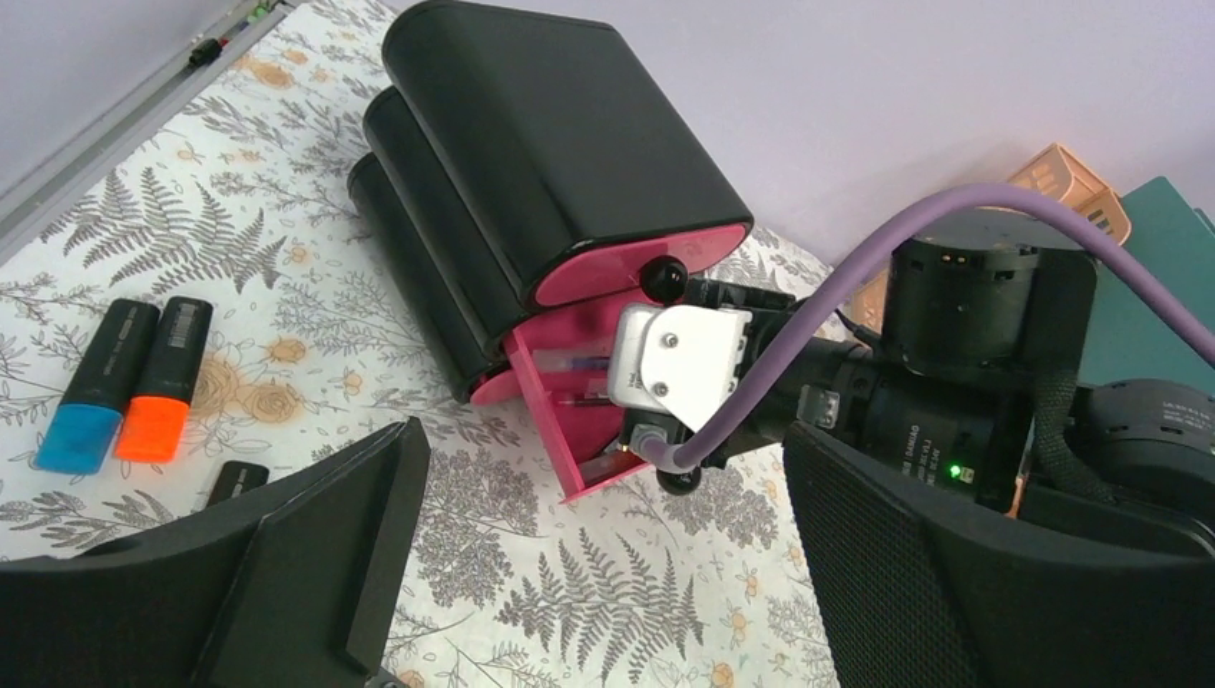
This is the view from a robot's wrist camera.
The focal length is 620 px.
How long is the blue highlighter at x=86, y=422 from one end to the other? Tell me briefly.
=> 10.3 centimetres or so.
